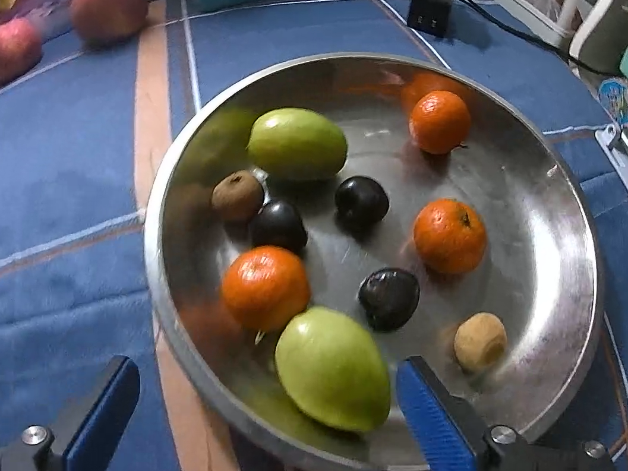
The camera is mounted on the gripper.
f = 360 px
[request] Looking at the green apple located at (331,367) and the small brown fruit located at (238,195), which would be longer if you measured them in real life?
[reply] green apple
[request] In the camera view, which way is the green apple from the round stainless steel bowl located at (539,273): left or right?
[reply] left
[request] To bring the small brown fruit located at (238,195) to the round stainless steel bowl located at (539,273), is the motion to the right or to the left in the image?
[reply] right
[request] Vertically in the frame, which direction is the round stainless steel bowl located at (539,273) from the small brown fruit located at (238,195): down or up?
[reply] down
